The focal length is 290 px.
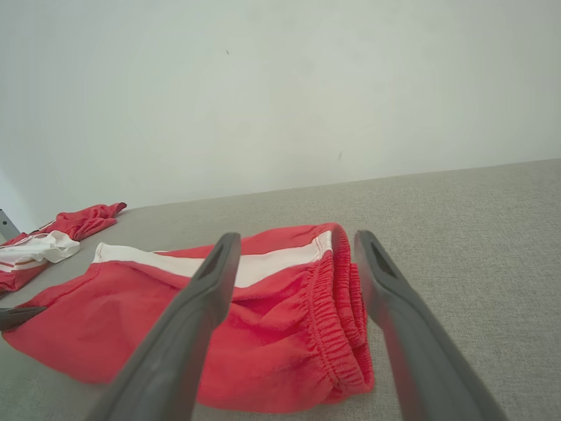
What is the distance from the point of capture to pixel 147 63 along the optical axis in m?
0.68

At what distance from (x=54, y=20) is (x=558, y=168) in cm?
104.2

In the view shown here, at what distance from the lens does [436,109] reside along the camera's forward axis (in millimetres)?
517

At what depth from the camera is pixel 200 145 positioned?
72.4 centimetres

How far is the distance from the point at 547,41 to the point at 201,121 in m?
0.67

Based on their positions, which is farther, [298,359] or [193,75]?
[193,75]

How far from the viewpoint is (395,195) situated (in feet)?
1.21

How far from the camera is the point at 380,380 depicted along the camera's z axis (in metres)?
0.17

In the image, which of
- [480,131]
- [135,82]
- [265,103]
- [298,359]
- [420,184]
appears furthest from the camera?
[135,82]

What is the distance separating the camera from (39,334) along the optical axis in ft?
0.85

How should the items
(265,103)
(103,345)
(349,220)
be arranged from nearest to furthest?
(103,345), (349,220), (265,103)

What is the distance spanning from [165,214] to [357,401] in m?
0.47

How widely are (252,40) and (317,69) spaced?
0.462 feet

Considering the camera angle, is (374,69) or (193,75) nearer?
(374,69)

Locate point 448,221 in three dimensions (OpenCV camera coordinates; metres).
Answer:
(0.176, 0.011, 0.282)

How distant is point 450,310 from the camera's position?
19.2 centimetres

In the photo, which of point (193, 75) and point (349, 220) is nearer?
point (349, 220)

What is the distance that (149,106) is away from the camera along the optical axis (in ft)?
2.39

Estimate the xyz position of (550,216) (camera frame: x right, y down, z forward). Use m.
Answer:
(0.264, 0.005, 0.249)

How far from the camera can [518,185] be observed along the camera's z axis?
0.32m

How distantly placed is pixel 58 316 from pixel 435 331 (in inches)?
13.05

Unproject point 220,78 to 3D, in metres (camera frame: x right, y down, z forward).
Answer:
(-0.126, -0.279, 0.638)

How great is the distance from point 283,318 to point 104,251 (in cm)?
28.7
